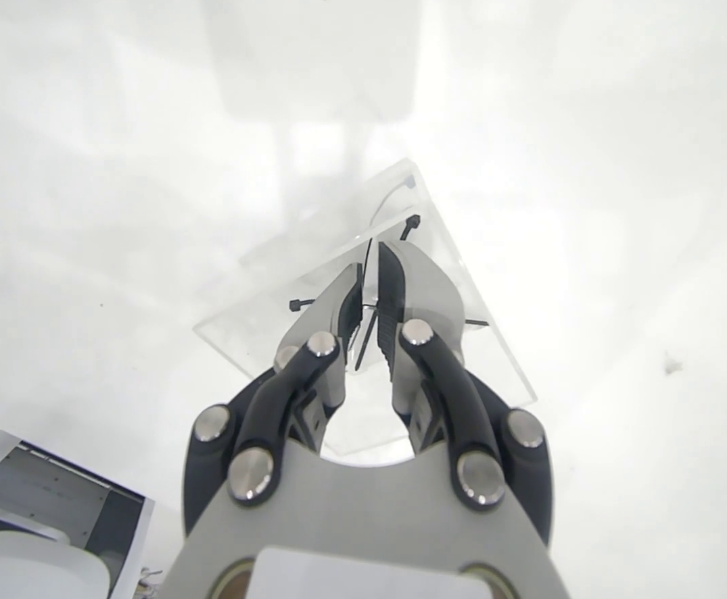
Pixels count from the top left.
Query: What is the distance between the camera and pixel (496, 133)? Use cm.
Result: Around 9.9 centimeters.
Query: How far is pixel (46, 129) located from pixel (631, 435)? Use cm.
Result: It comes to 33.3 centimeters.
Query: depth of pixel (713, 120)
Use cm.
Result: Roughly 9.1 centimeters.
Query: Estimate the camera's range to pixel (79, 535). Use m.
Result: Approximately 0.526 meters.
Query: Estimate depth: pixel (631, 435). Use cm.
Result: Pixel (631, 435) sits about 19.7 centimeters away.
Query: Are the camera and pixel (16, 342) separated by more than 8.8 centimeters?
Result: yes
